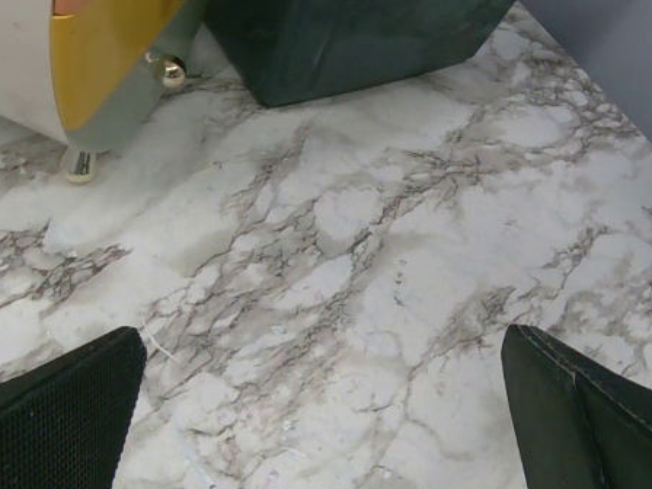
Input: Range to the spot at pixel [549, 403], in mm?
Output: Close to 116 millimeters.
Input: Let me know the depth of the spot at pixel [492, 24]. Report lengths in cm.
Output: I'd say 60.7 centimeters.
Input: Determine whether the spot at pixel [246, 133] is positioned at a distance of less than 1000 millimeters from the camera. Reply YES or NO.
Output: YES
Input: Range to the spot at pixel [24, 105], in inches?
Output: Roughly 14.1 inches from the viewpoint.
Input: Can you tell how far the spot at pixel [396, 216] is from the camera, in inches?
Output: 20.8 inches, roughly.
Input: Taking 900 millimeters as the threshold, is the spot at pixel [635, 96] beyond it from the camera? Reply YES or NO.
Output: NO
